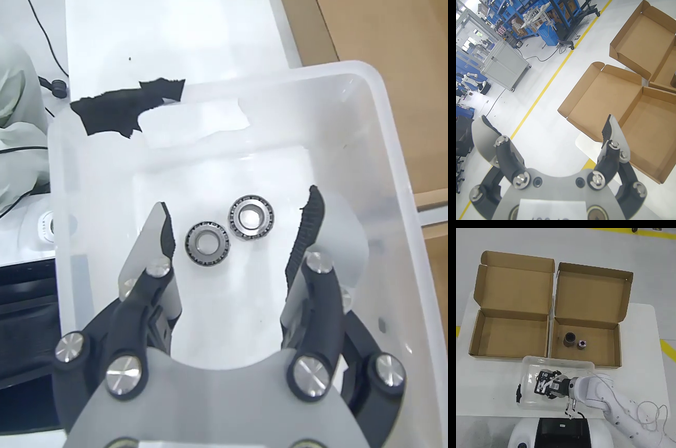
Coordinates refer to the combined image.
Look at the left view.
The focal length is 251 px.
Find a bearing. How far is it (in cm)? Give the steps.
Pixel: (208, 242)
Edge pixels: (207, 221), (207, 266)
Span in the image = 266 - 221 = 45 px
Physical span ~ 3.7 cm
Distance = focal length * physical span / span in the image = 251 * 3.7 / 45 = 20.6 cm
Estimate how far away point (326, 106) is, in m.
0.174
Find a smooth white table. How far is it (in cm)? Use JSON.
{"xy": [164, 7], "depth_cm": 26.2}
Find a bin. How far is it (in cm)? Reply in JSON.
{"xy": [393, 159], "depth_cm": 13.1}
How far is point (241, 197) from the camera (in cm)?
21.3
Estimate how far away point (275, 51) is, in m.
0.249
